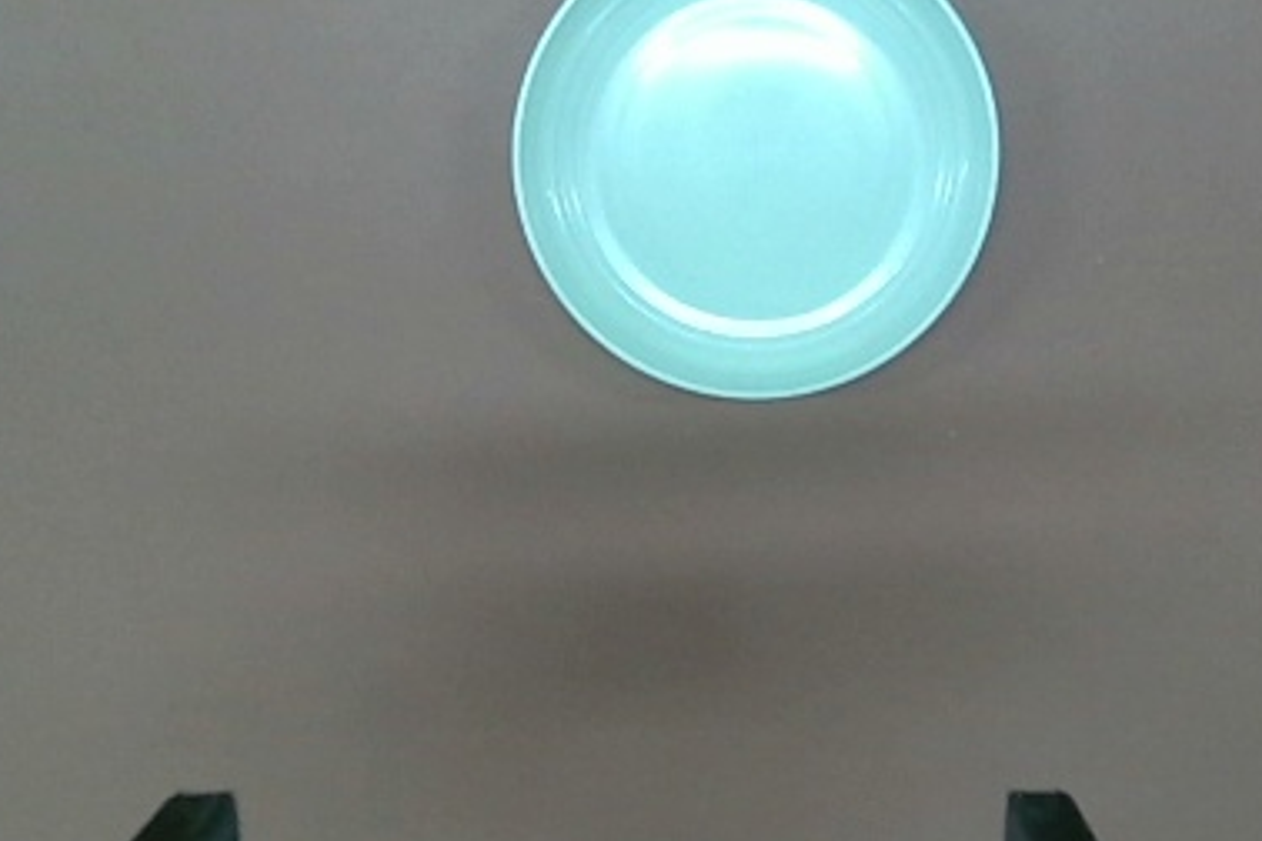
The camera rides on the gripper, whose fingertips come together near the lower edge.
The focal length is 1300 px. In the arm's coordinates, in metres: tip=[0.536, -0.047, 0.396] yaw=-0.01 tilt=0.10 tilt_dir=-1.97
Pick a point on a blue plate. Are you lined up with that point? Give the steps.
Blue plate: at (752, 131)
Where the gripper would land: (717, 315)
Gap right in the image ≈ 0.016 m
Gap up in the image ≈ 0.076 m
Image right, in the arm's axes = (cos(yaw), sin(yaw)) = (cos(-0.01), sin(-0.01)) = (1.000, -0.010)
Image up, in the arm's axes = (-sin(yaw), cos(yaw)) = (0.010, 1.000)
Move = gap right × image right + gap up × image up = 0.016 × (1.000, -0.010) + 0.076 × (0.010, 1.000) = (0.017, 0.076) m
Target = tip + move = (0.536, -0.047) + (0.017, 0.076) = (0.553, 0.029) m
Distance to move = √(0.017² + 0.076²) = 0.078 m
Lined up (within 0.02 m)? 0.078 ≥ 0.02, so no
